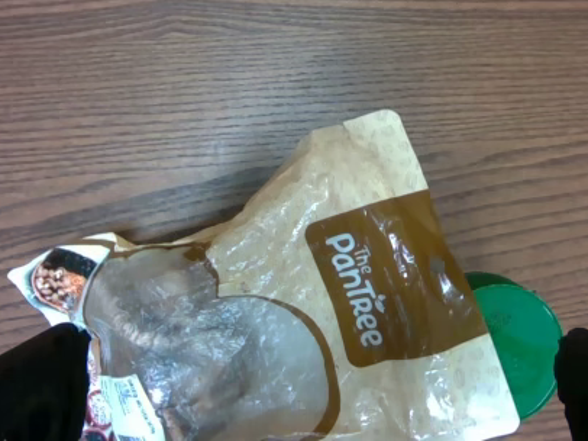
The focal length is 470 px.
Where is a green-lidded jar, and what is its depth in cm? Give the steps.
Location: (522, 322)
Opposite edges: (504, 277), (549, 396)
Size in the image = √((549 − 504)² + (396 − 277)²) = 127 px
Physical size ≈ 5.8 cm
Distance from the camera = focal length × physical size / size in the image = 470 × 5.8 / 127 = 21.5 cm
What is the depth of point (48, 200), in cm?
26.3
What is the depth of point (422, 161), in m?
0.288
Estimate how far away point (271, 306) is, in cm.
22.4
